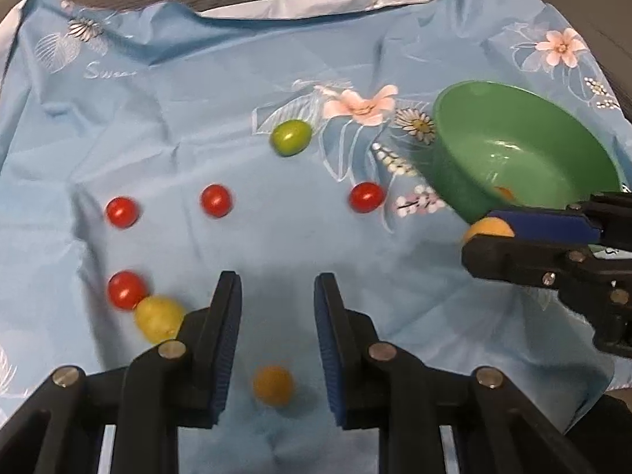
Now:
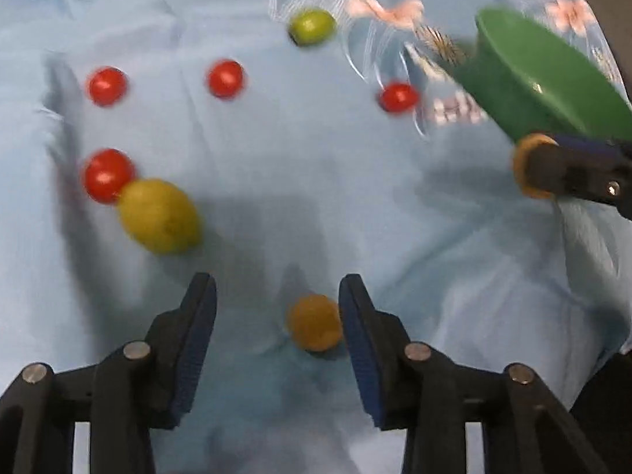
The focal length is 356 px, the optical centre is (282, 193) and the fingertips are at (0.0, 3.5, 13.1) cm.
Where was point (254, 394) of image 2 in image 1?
[233, 446]
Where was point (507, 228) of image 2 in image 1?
[461, 304]
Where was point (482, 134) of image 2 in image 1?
[439, 222]
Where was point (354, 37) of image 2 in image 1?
[329, 141]
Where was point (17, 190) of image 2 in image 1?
[57, 301]
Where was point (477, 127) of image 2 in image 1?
[434, 217]
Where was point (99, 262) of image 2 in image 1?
[122, 356]
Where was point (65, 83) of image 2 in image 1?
[87, 210]
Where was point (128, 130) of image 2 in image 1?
[141, 249]
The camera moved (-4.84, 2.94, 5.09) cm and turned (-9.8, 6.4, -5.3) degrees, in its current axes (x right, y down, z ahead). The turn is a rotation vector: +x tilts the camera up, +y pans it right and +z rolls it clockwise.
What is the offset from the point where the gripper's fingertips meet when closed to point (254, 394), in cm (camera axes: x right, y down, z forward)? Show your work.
In image 1: (233, 446)
Lens distortion: too large to triangulate
Depth by eye ~ 12.5 cm
Right of the camera ~ -1.1 cm
Down from the camera ~ 8.0 cm
From the fingertips = (right, down, depth) - fingertips = (-1.1, 8.0, 12.5) - (0.0, 3.5, 13.1) = (-1.1, 4.5, -0.6) cm
If I closed now, would that point be between the fingertips? no
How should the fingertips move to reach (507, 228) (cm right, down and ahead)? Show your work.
In image 1: (461, 304)
Lens distortion: too large to triangulate
Depth by eye ~ 18.3 cm
Right of the camera ~ 13.6 cm
Down from the camera ~ 2.1 cm
From the fingertips = (right, down, depth) - fingertips = (13.6, 2.1, 18.3) - (0.0, 3.5, 13.1) = (13.6, -1.4, 5.2) cm
If I closed now, would that point be between the fingertips? no
